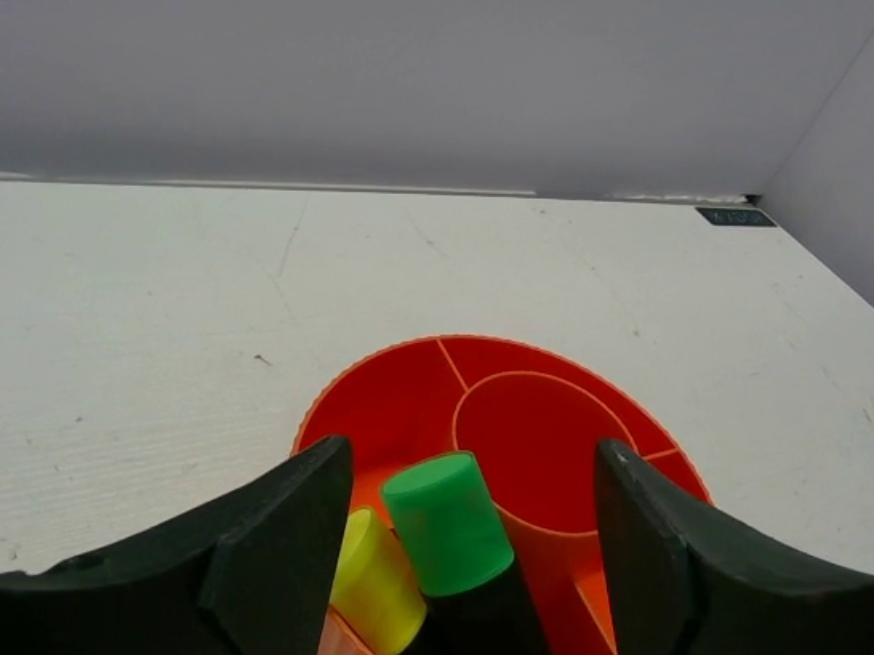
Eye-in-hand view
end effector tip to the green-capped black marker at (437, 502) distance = 1.5 centimetres
